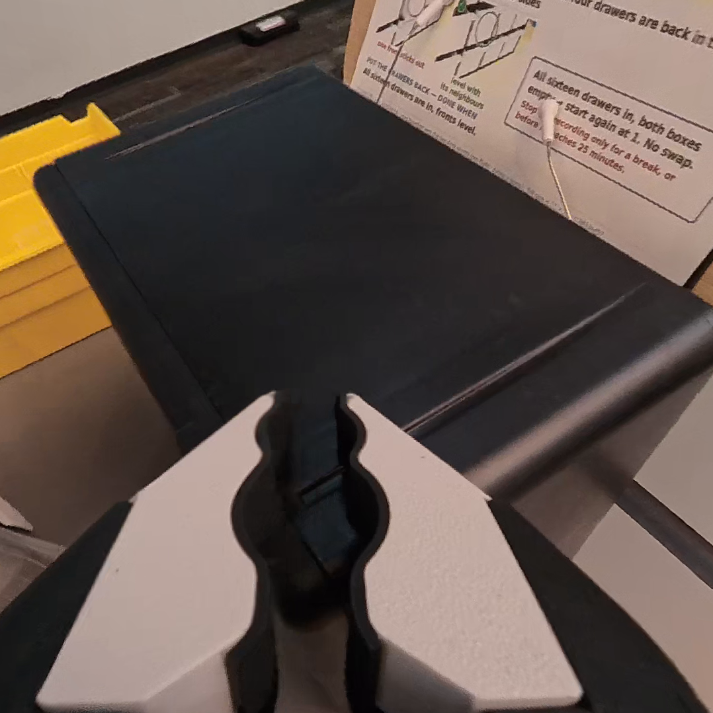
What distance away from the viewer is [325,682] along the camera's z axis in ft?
0.659

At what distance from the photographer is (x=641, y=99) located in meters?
0.289

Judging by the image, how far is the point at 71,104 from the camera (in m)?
2.620

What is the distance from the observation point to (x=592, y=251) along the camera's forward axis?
198 millimetres

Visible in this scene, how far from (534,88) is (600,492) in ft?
0.760

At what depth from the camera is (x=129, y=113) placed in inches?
99.63

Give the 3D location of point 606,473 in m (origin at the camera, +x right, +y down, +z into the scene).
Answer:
(0.088, 0.044, 0.191)

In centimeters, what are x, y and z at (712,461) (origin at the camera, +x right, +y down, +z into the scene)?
(24.3, 7.8, 37.9)

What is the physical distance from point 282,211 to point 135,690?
195mm

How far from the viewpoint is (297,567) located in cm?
12.9

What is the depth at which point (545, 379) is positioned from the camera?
0.163m

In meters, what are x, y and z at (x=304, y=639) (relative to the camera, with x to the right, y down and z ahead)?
(-0.016, 0.084, 0.144)

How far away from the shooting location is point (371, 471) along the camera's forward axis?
3.97 inches

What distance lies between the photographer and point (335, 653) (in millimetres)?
155
